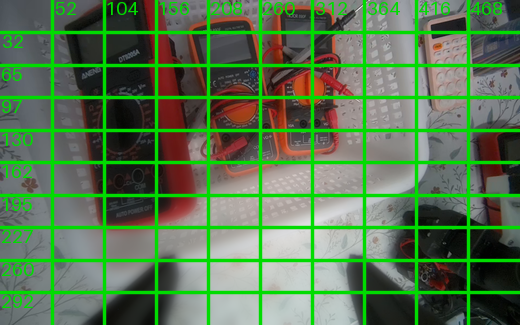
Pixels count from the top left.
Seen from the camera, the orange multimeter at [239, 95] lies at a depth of eight inches.
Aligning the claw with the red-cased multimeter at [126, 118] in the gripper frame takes four inches left and two inches up.
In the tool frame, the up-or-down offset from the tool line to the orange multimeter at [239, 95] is two inches up.
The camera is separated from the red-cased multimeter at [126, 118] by six inches.
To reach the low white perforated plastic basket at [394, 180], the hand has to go right.
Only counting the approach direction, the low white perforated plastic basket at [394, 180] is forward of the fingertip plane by four inches.
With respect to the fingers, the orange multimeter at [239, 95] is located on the left.
